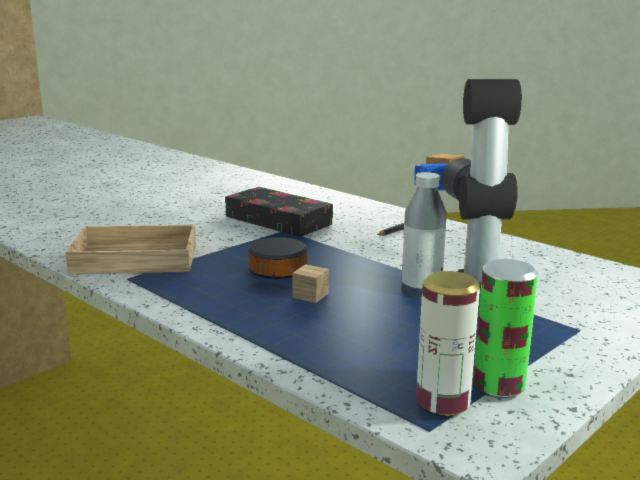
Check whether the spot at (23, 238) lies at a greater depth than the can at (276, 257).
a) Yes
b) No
a)
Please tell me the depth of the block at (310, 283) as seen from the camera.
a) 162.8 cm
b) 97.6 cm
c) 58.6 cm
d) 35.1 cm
b)
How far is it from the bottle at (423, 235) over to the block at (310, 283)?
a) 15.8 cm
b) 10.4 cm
a)
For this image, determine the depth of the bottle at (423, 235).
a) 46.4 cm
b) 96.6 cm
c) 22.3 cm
b)
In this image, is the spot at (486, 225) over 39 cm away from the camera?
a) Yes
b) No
a)
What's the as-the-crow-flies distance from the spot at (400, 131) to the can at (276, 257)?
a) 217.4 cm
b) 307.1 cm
b)
